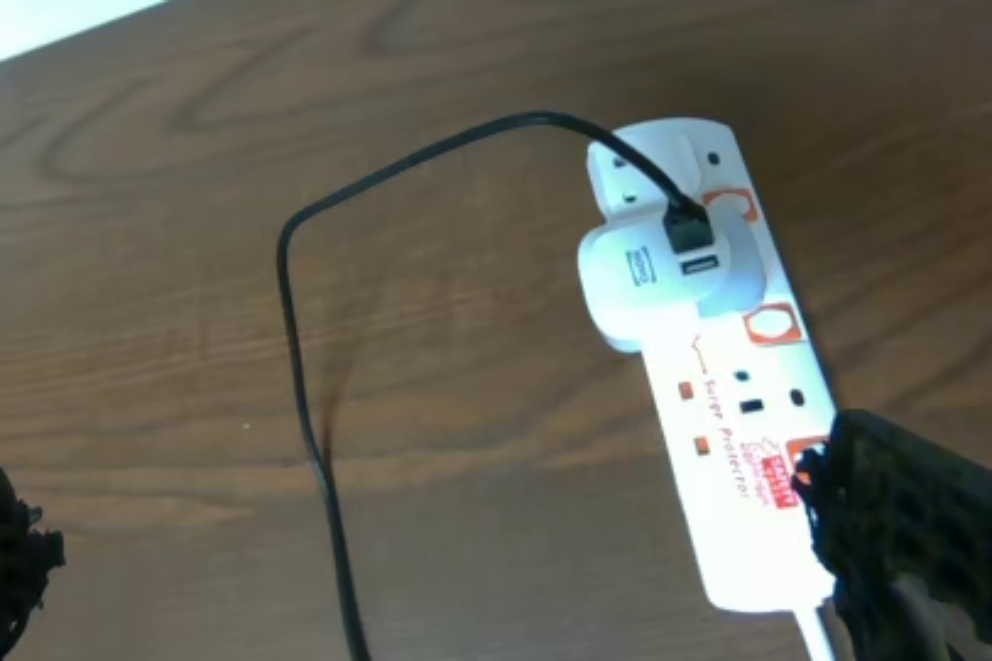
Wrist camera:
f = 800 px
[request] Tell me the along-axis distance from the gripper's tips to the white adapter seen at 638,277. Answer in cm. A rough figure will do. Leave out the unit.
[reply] 21
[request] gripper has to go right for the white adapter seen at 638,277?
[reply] yep
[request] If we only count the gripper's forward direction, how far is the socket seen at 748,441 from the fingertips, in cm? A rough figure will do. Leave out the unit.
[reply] 17
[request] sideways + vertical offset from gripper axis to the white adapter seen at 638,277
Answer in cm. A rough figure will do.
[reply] 10 to the right and 8 down
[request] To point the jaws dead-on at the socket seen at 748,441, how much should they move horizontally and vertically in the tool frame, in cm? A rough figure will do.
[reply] 14 to the right and 14 down
